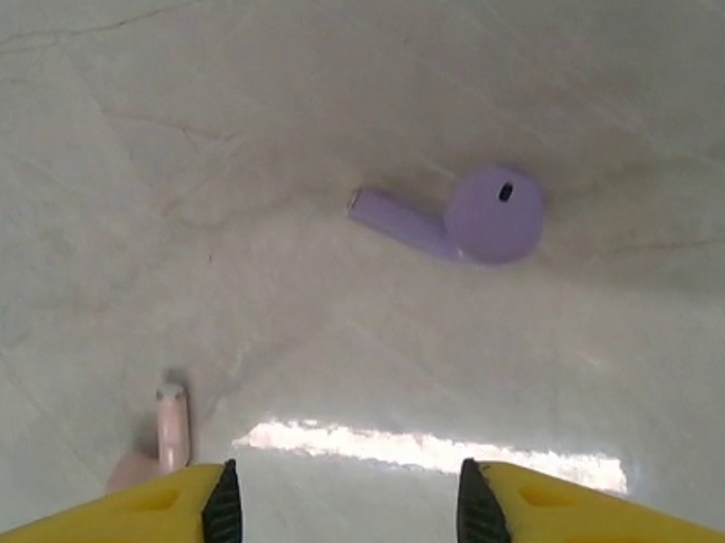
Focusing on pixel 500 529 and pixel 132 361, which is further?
pixel 132 361

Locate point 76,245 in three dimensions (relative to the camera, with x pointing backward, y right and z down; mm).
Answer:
(-144, -61, -6)

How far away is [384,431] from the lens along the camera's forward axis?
0.139 m

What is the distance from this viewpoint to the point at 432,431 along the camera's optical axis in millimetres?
136

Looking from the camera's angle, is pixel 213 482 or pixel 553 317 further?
pixel 553 317

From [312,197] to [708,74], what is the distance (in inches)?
2.66

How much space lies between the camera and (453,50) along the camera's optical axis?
0.113 m

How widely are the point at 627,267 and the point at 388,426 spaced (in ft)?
0.178

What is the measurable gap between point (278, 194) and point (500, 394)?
2.18 inches

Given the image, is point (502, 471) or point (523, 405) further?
point (523, 405)

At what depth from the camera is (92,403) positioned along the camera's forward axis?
15.6 cm

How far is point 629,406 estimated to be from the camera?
124 mm

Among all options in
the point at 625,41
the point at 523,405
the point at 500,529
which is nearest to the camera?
the point at 500,529

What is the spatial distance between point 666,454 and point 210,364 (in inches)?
3.49

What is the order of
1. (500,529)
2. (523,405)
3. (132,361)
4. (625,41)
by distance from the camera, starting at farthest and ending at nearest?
(132,361)
(523,405)
(625,41)
(500,529)

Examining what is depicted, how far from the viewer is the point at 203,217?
0.134 metres

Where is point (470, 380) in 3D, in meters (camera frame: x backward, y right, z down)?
(-0.131, 0.020, 0.020)

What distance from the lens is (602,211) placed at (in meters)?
0.115

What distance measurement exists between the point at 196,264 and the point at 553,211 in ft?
0.227

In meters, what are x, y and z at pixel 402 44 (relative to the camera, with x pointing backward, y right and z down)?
(-0.115, 0.007, -0.038)

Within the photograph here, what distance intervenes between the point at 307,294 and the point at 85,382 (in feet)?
0.196

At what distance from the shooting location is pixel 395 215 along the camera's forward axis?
0.407 feet

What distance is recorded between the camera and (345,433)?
0.464ft
